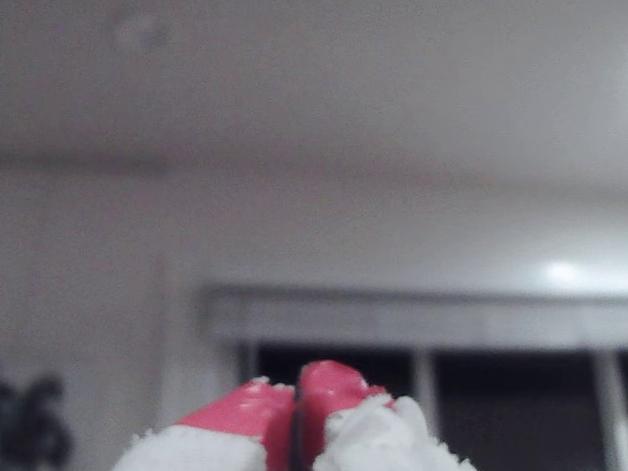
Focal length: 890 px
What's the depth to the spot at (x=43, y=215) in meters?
around 1.61 m
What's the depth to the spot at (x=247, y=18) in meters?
around 1.39 m
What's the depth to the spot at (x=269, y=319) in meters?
around 1.55 m
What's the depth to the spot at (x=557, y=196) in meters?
around 1.76 m
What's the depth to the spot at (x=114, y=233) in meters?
around 1.61 m
